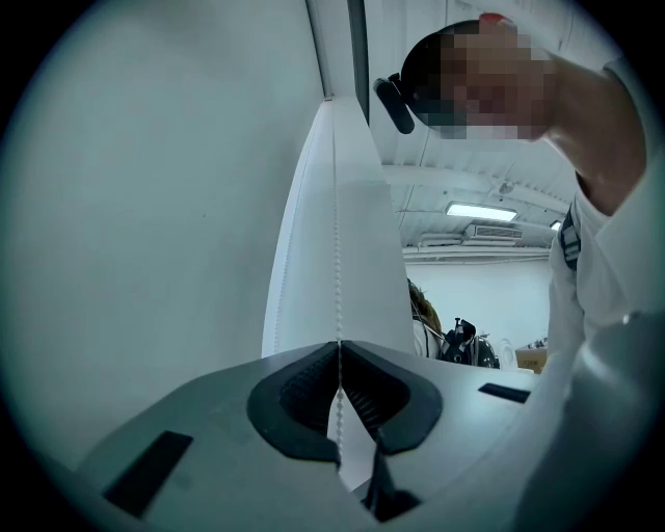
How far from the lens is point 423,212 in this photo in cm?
192.8

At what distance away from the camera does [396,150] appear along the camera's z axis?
3.925 ft

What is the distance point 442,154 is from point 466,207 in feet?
2.211

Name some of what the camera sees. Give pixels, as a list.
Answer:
- bead chain (337, 259)

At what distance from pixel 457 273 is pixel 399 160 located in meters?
2.221

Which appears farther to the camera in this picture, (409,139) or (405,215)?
(405,215)

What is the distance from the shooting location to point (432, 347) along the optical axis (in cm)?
49.3

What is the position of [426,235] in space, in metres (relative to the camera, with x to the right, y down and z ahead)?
(1.488, -0.492, 2.294)

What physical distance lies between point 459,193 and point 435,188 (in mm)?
364

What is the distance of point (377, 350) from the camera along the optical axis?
0.282 ft

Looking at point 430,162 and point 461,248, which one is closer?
point 430,162

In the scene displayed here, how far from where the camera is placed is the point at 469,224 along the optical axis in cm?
200.2

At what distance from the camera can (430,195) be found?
1.650m

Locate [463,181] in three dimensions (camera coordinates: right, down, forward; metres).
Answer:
(1.392, -0.909, 1.278)

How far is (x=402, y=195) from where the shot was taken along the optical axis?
1.719 m

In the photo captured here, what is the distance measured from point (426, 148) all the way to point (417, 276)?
1956 millimetres

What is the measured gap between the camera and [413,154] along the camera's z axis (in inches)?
47.56
